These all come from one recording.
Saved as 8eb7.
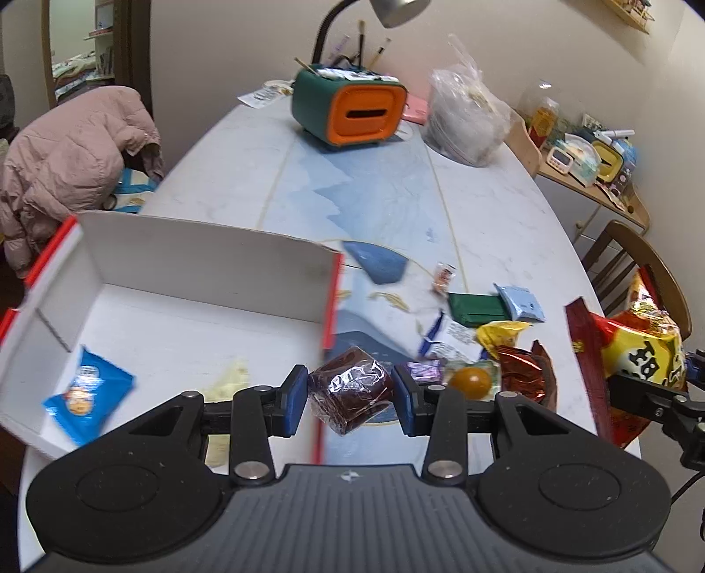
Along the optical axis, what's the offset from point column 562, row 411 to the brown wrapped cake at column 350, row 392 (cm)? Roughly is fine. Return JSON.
{"value_cm": -21}
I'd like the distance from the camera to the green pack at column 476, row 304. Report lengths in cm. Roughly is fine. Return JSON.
{"value_cm": 40}
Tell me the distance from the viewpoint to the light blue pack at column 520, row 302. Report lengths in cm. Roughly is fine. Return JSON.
{"value_cm": 41}
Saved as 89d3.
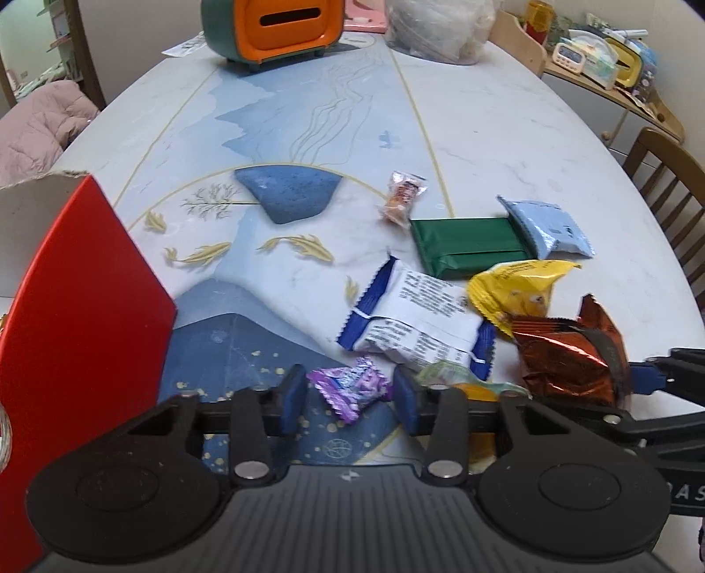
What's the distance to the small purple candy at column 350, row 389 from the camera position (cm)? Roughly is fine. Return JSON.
{"value_cm": 16}
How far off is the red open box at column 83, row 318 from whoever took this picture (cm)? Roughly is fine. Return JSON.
{"value_cm": 10}
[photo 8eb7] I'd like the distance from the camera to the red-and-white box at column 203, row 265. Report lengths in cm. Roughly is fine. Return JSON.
{"value_cm": 29}
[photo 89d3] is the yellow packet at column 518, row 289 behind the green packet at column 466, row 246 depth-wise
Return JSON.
{"value": false}
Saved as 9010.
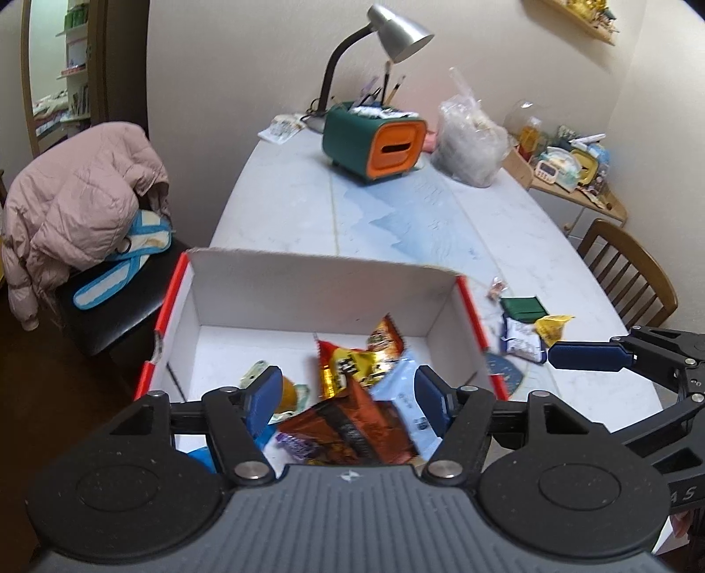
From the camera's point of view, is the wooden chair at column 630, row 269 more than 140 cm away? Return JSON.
{"value": false}
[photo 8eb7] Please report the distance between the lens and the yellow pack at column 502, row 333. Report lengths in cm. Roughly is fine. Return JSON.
{"value_cm": 35}
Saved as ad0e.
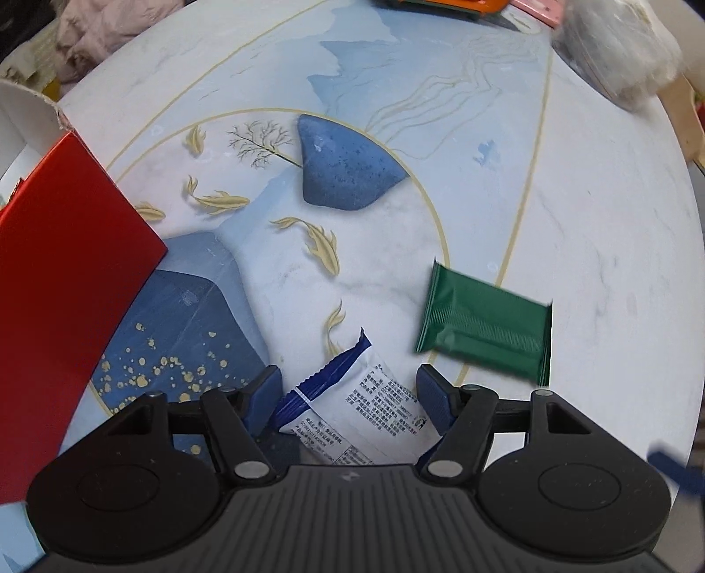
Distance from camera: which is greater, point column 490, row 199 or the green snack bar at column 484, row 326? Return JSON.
{"value": "point column 490, row 199"}
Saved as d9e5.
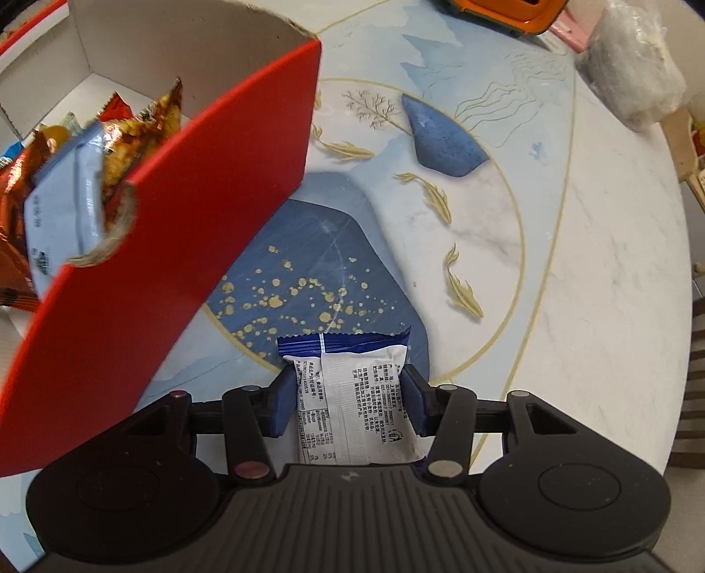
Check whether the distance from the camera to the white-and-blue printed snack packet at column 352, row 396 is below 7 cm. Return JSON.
{"value": false}
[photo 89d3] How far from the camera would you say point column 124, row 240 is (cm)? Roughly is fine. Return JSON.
{"value_cm": 12}
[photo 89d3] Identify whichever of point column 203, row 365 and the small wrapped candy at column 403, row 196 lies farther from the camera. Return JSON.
{"value": "small wrapped candy at column 403, row 196"}
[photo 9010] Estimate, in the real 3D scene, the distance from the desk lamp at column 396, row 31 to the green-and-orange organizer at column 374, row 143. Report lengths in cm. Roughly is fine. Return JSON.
{"value_cm": 36}
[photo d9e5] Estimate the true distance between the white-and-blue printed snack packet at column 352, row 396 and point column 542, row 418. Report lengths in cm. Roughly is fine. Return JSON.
{"value_cm": 9}
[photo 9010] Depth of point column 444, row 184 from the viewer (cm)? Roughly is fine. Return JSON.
{"value_cm": 76}
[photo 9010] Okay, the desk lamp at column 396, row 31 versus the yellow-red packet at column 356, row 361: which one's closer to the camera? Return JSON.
{"value": "yellow-red packet"}
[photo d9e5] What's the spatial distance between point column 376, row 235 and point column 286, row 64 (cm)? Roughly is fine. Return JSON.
{"value_cm": 12}
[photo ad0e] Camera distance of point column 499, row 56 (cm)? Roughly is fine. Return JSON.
{"value_cm": 28}
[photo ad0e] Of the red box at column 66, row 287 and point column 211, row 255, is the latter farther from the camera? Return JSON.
{"value": true}
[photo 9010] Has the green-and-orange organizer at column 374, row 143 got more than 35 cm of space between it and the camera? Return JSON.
{"value": true}
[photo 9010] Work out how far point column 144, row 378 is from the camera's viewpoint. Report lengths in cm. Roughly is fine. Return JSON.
{"value_cm": 19}
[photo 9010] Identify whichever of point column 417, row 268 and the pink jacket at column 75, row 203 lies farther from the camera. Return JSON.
{"value": "pink jacket at column 75, row 203"}
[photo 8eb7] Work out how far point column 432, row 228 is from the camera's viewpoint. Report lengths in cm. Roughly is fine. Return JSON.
{"value_cm": 50}
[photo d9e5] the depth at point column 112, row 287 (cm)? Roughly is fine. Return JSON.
{"value_cm": 9}
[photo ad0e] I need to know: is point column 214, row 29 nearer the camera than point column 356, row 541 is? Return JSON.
{"value": false}
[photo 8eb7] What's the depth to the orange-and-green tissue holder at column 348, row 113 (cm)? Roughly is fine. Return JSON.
{"value_cm": 54}
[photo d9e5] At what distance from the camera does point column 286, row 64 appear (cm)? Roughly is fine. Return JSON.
{"value_cm": 10}
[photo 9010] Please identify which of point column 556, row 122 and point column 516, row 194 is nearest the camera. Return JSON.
{"value": "point column 516, row 194"}
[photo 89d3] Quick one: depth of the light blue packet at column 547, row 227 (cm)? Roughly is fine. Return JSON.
{"value_cm": 21}
